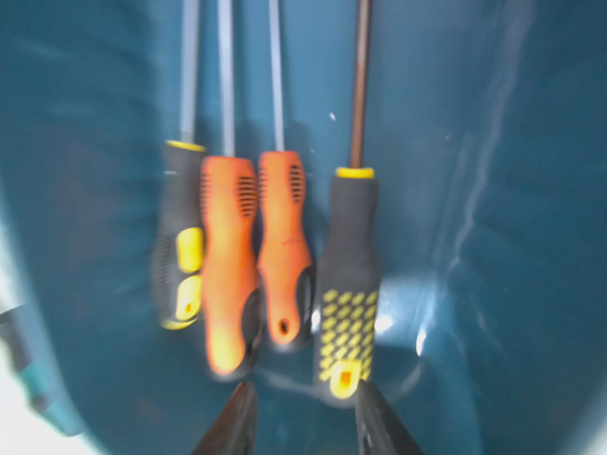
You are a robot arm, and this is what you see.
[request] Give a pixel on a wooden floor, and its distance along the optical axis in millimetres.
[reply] This image doesn't seem to have a wooden floor in it.
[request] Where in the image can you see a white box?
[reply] I don't see a white box.
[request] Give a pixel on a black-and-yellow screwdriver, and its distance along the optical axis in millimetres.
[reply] <348, 276>, 104 millimetres
